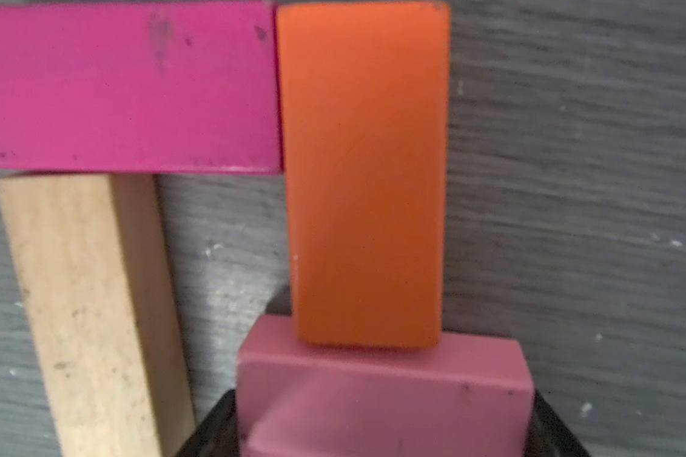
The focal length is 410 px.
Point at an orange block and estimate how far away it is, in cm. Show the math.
Position in the image: (361, 56)
Opposite edges: (363, 3), (363, 345)
Apparent span = 345 - 3 = 342 px
Physical span ≈ 5.8 cm
Depth = focal length · physical span / apparent span = 410 · 5.8 / 342 = 7.0 cm
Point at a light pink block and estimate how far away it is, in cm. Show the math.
Position in the image: (410, 419)
Opposite edges: (237, 391), (528, 423)
Apparent span = √((528 - 237)² + (423 - 391)²) = 293 px
Physical span ≈ 5.9 cm
Depth = focal length · physical span / apparent span = 410 · 5.9 / 293 = 8.3 cm
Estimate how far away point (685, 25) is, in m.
0.08
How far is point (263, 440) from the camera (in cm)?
8.5
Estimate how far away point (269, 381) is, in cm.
8.2
